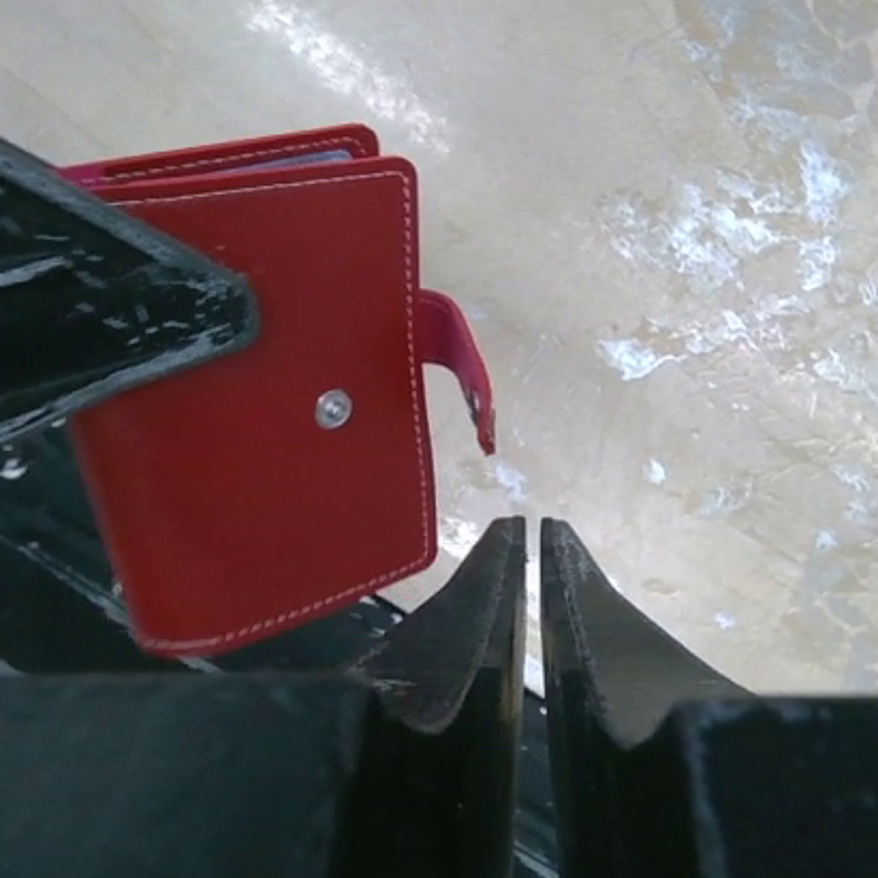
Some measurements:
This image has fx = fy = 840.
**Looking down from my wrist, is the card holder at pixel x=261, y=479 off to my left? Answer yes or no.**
Yes

